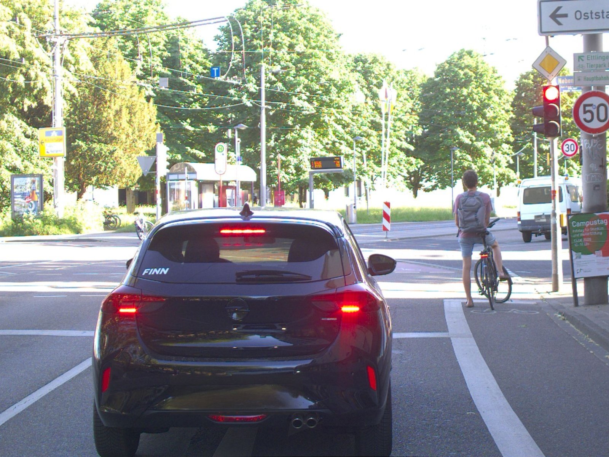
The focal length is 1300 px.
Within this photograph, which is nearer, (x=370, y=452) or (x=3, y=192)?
(x=370, y=452)

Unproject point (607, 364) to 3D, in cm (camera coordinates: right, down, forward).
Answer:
(275, 122, 1181)

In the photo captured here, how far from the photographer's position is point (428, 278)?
2378 cm

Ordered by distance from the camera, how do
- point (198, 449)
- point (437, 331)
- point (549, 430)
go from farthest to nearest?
point (437, 331) > point (549, 430) > point (198, 449)

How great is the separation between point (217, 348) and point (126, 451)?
872mm

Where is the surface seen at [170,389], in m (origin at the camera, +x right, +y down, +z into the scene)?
(-0.71, 0.85, 6.93)

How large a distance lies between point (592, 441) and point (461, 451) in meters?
0.91

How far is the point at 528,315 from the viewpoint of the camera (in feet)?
55.6

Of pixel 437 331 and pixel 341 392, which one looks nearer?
pixel 341 392

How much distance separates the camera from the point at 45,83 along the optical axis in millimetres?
58528

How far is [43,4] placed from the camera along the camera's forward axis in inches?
2394

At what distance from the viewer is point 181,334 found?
7.04 meters

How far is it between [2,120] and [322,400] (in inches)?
2179

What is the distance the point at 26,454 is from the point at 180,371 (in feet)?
4.40

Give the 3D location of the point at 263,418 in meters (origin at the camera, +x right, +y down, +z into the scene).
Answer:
(-0.21, 0.99, 6.88)

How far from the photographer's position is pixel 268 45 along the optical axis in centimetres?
7411

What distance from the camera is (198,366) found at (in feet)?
22.9

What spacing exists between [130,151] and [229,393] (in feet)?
189

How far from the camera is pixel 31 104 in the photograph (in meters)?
60.1

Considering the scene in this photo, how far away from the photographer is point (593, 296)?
1997 cm

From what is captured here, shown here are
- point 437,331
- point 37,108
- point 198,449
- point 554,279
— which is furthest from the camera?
point 37,108

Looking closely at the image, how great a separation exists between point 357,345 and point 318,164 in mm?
69746

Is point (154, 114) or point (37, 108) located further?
point (154, 114)
